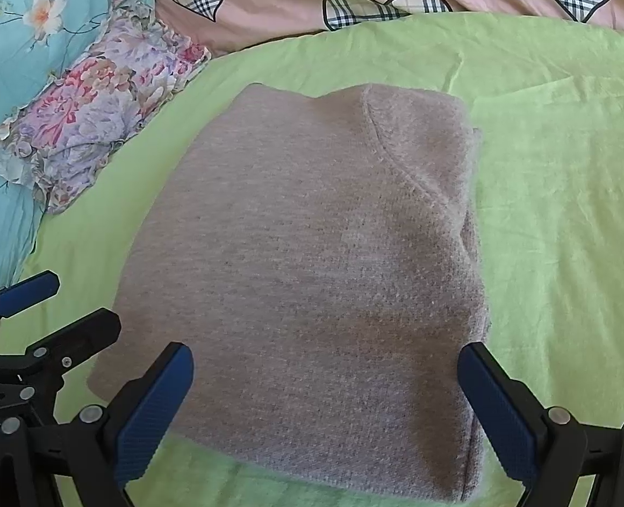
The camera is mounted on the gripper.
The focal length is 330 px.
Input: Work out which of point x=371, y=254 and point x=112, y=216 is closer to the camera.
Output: Point x=371, y=254
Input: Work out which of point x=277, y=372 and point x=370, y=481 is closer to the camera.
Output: Point x=370, y=481
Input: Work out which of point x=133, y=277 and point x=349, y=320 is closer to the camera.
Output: Point x=349, y=320
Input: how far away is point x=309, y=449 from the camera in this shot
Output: 0.118 m
